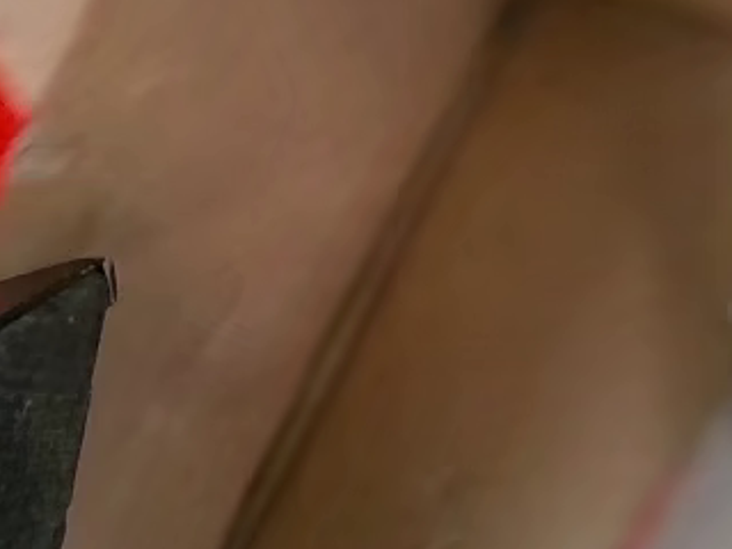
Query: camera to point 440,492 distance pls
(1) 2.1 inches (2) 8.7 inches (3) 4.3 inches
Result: (3)
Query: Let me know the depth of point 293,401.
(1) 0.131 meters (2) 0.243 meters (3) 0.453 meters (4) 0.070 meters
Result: (1)
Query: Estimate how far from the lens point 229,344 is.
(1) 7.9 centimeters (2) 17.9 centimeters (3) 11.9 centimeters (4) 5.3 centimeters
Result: (3)
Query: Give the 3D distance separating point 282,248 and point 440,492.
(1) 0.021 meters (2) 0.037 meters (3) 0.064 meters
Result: (2)
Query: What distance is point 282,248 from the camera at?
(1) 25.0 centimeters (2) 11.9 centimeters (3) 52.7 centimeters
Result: (2)
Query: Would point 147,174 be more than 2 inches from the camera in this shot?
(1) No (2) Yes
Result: (2)
